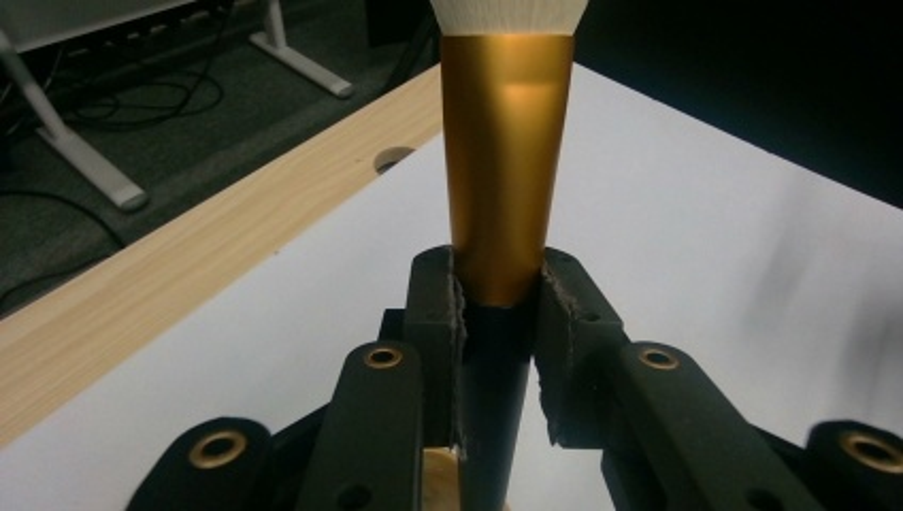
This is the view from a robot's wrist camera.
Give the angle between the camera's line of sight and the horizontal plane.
53°
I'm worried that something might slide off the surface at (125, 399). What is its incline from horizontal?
0°
